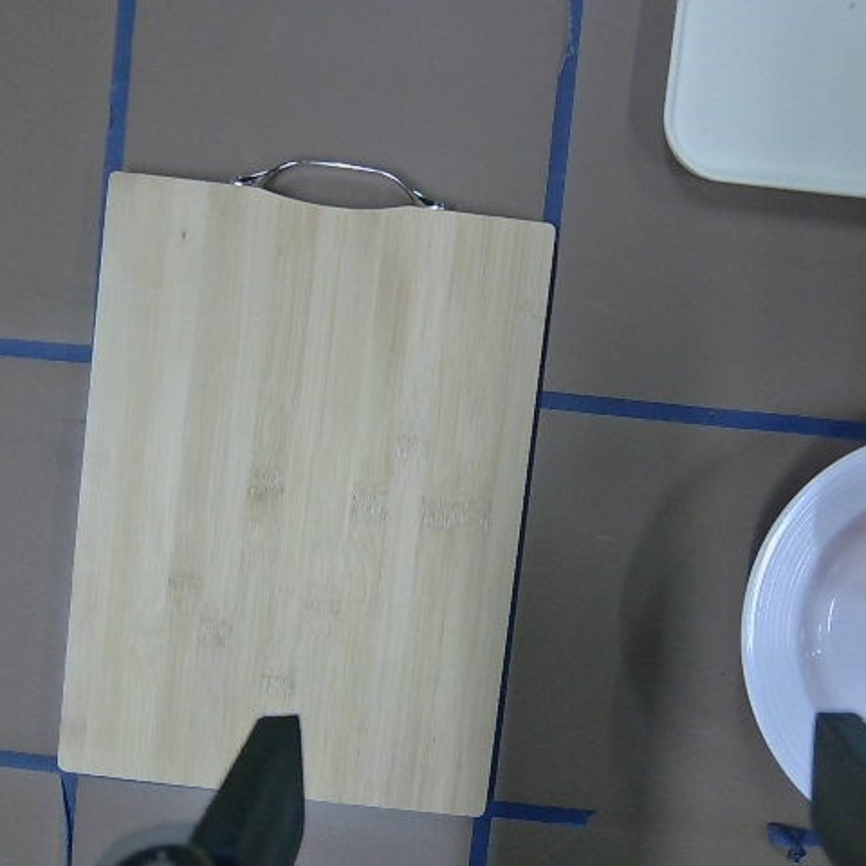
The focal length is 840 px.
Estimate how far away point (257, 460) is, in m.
0.460
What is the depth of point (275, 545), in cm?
46.3
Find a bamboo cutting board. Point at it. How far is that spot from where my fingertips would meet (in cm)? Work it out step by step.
Where the fingertips would meet: pixel (549, 736), depth ≈ 16.0 cm
Bamboo cutting board: pixel (309, 489), depth ≈ 46.1 cm
Ahead = object depth − fingertip depth = 46.1 − 16.0 = 30.1 cm
Right of the fingertips ≈ -10.9 cm
Down from the fingertips ≈ -2.8 cm
Straight-line distance = √(ahead² + right² + down²) = √(30.1² + (-10.9)² + (-2.8)²) = 32.1 cm
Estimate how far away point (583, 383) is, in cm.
47.1
